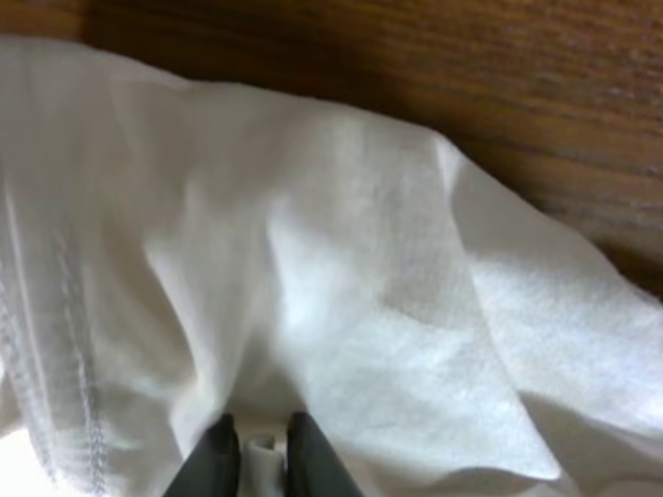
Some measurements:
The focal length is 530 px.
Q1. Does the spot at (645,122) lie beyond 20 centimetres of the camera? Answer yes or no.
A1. No

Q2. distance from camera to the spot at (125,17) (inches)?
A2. I'd say 3.9 inches.

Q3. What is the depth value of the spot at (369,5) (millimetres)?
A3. Somewhere near 102 millimetres.

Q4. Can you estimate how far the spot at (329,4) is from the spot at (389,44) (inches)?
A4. Approximately 0.5 inches.

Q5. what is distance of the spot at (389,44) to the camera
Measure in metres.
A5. Estimated at 0.104 metres.

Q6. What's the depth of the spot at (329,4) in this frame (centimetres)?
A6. 10.1 centimetres.

